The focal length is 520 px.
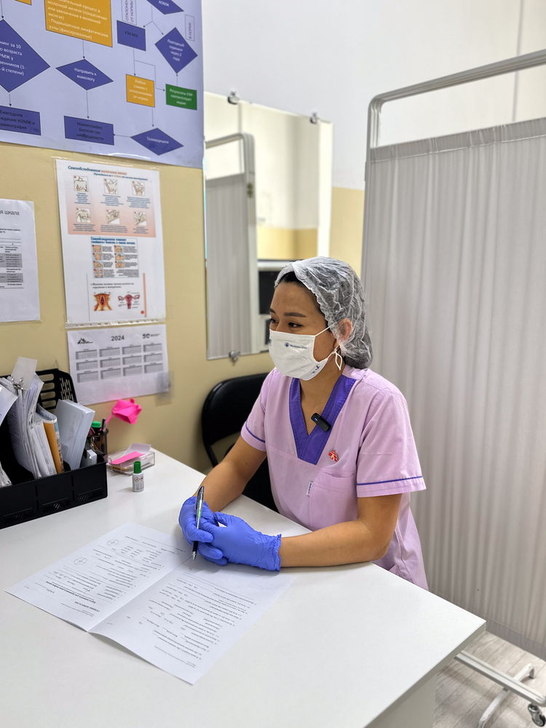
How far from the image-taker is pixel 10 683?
2.59 feet

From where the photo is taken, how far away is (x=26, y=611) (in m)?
0.96

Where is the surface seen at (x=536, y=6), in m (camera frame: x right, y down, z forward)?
(1.55, -2.11, 3.05)

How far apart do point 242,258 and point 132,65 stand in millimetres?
754

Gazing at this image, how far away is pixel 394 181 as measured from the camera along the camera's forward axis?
1.78m

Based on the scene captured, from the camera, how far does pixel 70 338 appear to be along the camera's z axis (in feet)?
5.41

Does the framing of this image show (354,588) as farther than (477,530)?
No

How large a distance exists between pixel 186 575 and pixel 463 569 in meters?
1.10

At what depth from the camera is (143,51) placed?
1636 mm

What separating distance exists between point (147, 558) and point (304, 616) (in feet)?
1.23

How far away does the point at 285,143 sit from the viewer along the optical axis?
2145 mm

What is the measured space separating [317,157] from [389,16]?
0.81m

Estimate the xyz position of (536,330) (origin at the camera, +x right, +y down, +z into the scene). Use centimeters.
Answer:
(74, -9, 145)

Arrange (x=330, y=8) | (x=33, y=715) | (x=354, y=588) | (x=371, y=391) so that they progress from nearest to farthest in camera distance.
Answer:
1. (x=33, y=715)
2. (x=354, y=588)
3. (x=371, y=391)
4. (x=330, y=8)

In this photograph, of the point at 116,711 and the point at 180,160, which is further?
the point at 180,160

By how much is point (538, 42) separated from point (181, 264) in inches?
111

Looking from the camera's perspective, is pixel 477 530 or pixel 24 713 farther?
pixel 477 530

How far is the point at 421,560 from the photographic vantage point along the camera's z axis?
4.54ft

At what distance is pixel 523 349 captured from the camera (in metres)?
1.48

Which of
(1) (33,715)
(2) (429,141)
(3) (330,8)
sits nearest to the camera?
(1) (33,715)

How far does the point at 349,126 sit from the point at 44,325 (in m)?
1.63

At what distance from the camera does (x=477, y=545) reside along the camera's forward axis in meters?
1.69

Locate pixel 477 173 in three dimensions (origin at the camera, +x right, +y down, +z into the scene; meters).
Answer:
(0.61, -0.56, 1.53)
